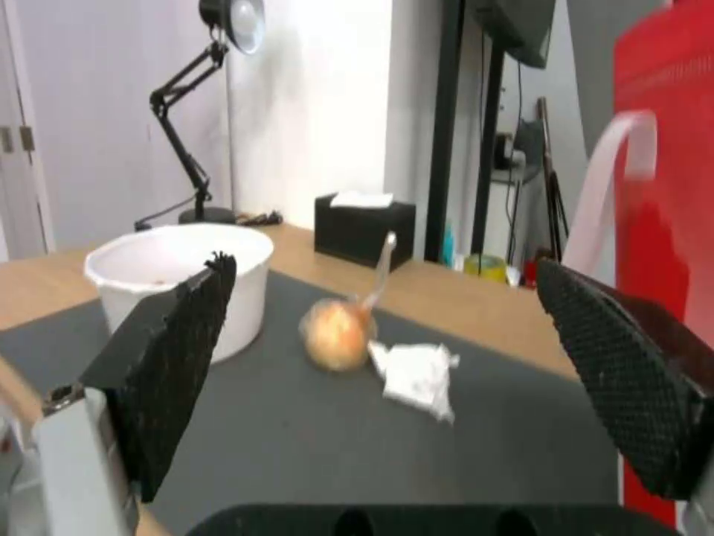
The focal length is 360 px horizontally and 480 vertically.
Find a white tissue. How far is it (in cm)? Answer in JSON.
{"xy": [358, 199], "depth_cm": 78.6}
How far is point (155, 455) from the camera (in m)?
0.078
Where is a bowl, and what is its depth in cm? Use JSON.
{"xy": [140, 265], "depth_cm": 53.6}
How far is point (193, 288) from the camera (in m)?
0.097
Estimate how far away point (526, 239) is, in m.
2.364
